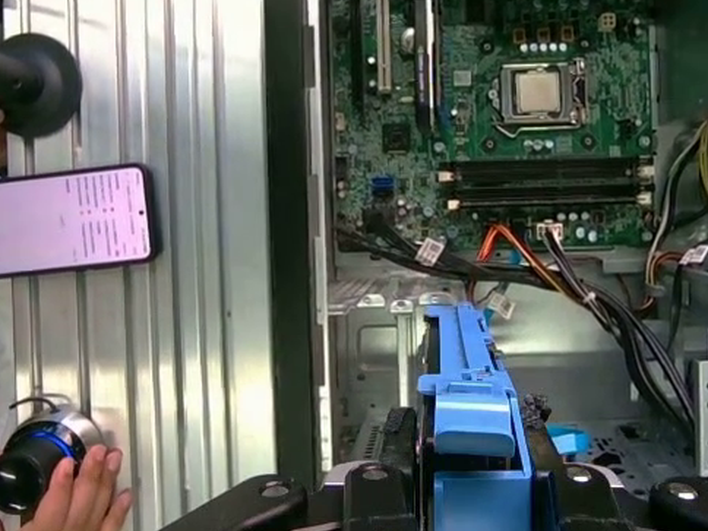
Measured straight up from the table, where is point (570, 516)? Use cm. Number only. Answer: 36.2
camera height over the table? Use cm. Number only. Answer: 45.9
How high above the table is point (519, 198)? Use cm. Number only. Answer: 2.1
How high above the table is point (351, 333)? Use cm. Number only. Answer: 0.0
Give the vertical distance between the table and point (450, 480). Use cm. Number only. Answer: 33.7
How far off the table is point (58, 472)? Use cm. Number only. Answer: 4.1
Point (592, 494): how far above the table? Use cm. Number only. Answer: 35.5
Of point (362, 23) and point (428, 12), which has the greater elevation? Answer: point (428, 12)
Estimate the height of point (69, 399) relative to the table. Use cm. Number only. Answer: 0.0
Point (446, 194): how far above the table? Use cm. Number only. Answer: 2.3
